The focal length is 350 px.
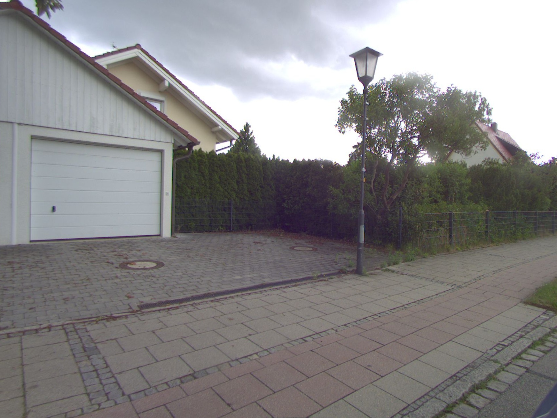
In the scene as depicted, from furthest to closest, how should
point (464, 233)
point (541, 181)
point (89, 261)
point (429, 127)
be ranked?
point (541, 181) > point (464, 233) > point (429, 127) > point (89, 261)

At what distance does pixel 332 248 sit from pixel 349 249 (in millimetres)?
458

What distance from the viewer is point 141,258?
22.7 feet

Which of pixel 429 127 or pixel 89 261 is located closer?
pixel 89 261

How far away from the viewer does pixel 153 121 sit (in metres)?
9.22

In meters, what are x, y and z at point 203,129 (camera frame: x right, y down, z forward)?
(-3.65, -3.76, 17.12)

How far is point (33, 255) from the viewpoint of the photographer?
6736mm

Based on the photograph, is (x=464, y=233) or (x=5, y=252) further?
(x=464, y=233)

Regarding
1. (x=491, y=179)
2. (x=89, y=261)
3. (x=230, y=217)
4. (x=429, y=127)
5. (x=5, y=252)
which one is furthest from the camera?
(x=491, y=179)

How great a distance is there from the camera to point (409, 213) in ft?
30.6

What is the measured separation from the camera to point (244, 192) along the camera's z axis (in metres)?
12.6

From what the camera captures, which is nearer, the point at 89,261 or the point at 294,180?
the point at 89,261

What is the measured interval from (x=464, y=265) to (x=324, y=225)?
199 inches

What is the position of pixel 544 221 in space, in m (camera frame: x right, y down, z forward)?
(11.49, 0.51, 14.36)

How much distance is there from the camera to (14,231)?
25.0 ft

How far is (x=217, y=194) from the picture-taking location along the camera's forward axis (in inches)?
470

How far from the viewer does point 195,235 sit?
10.1 meters

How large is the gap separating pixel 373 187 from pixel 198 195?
5.75 metres

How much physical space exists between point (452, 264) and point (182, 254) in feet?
19.1

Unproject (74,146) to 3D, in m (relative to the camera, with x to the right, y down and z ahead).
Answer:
(-4.80, -1.42, 8.37)

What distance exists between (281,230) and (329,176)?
9.30ft

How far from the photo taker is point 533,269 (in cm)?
696

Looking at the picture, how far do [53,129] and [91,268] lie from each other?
3.82 meters
